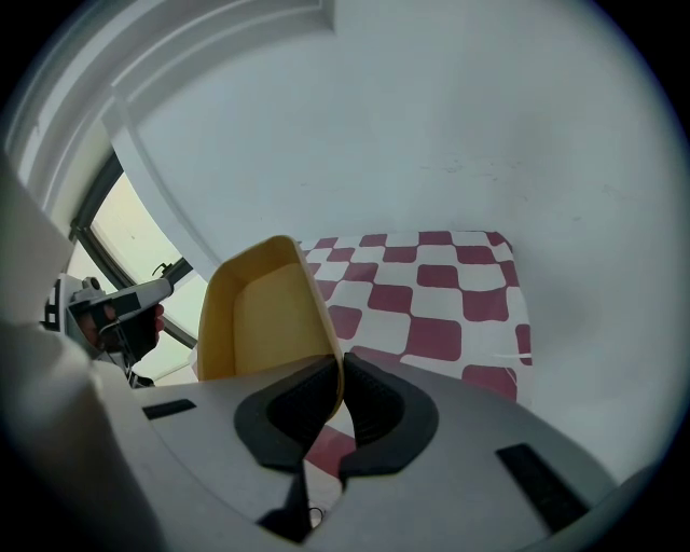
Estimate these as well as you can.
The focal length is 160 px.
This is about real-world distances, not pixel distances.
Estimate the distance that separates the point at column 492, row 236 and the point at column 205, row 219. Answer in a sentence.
It's about 1009 millimetres.
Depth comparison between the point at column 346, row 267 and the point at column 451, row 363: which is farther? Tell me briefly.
The point at column 346, row 267, I'd say.
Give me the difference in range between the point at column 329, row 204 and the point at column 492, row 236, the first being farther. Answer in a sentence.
It's 402 millimetres farther away.
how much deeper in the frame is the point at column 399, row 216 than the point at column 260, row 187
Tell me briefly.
About 139 millimetres.
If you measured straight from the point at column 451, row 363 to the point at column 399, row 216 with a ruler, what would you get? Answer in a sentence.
It comes to 681 millimetres.
